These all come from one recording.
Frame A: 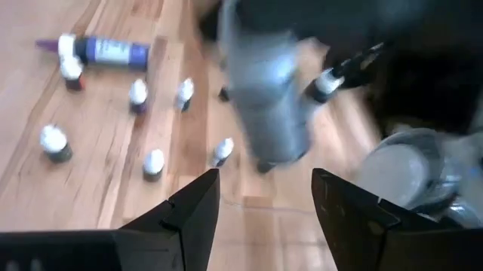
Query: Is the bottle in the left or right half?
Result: Left
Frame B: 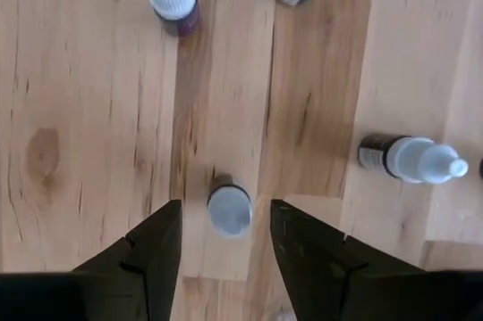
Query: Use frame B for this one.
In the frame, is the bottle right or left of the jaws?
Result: Right
